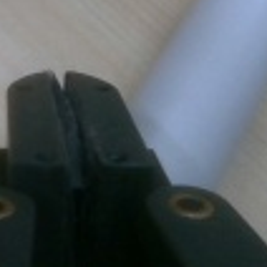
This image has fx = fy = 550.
Let me know the depth of the toothbrush at (240, 16). In m, please. -> 0.153
If I'm looking through this camera, how far away is the point at (245, 172) in m? -> 0.144
Distance of the point at (86, 86) from the lens in m? -> 0.099
Tell me: the point at (260, 127) or the point at (117, 192), which is nearer the camera? -> point at (117, 192)
